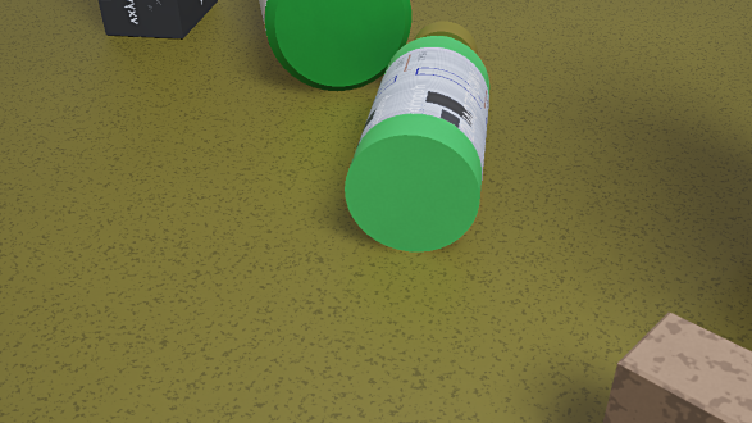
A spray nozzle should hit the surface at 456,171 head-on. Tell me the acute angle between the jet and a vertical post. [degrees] 90 deg
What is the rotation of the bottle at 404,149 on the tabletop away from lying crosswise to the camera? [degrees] 81 deg
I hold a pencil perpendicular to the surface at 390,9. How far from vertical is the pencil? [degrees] 90 deg
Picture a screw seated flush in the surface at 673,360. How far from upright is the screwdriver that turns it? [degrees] 0 deg
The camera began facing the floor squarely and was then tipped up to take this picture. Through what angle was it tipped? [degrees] 57 deg
